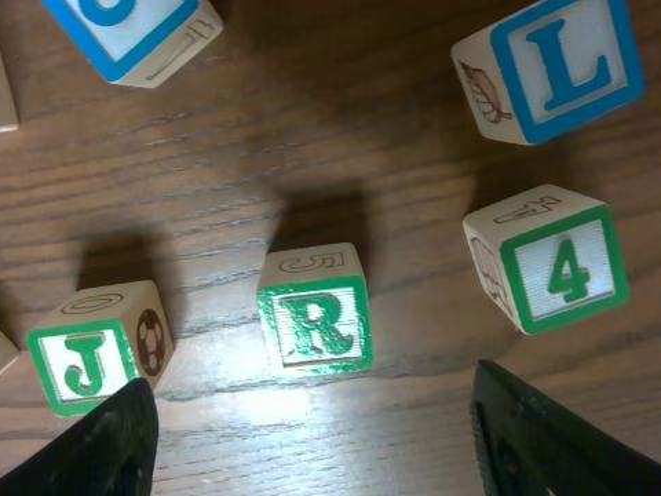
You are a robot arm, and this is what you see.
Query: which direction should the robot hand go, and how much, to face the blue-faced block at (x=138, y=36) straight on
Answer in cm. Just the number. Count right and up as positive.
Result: [-3.8, 7.3]
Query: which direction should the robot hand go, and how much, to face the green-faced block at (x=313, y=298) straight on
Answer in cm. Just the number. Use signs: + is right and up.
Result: [0.3, 0.7]
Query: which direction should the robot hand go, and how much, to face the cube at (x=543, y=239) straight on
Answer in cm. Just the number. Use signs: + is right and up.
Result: [6.3, 2.5]
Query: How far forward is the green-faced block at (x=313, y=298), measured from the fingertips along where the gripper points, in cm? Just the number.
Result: 3.4
